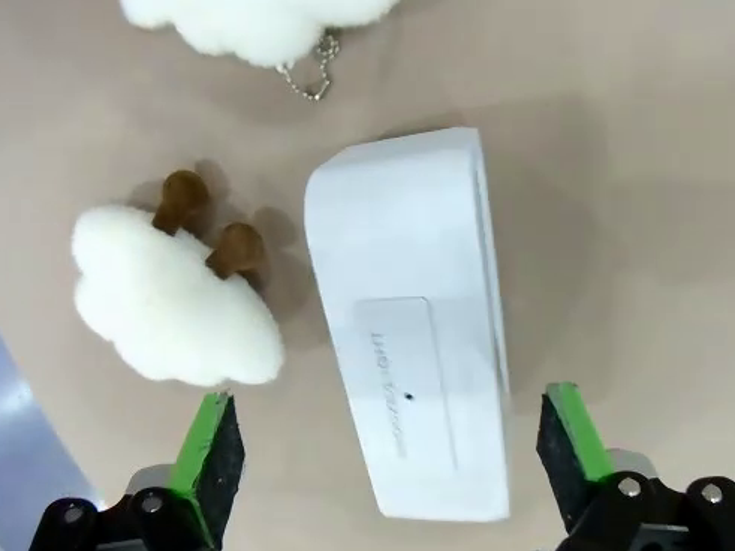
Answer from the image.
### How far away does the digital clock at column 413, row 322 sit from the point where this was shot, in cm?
Approx. 14.9 cm.

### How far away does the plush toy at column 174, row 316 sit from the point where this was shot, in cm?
Approx. 20.9 cm.

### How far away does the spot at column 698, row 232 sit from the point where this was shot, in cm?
Approx. 19.3 cm.

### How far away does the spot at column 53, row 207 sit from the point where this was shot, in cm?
Approx. 24.1 cm.

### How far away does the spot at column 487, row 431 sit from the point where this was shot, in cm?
Approx. 15.9 cm.

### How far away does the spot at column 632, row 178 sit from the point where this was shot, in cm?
Approx. 19.0 cm.

